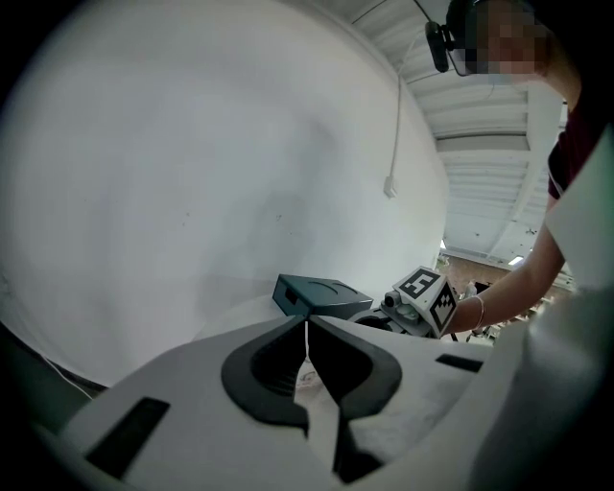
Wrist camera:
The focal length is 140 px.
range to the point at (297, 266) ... 49.6 cm
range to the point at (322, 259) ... 54.8 cm
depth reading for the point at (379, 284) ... 83.2 cm
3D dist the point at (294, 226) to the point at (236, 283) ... 24.8 cm
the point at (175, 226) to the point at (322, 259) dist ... 48.0 cm
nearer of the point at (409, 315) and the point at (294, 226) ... the point at (409, 315)
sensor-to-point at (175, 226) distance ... 28.6 cm
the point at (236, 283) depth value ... 39.6 cm
